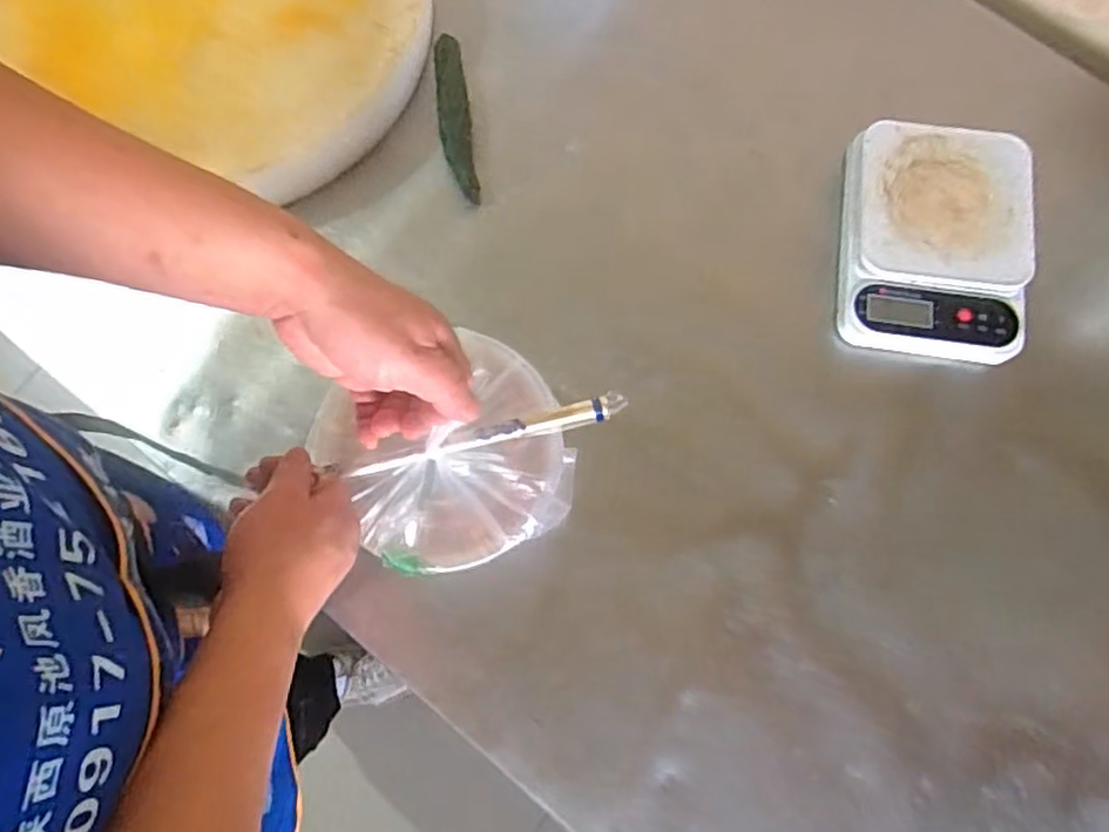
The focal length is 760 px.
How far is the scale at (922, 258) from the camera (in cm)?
64.5
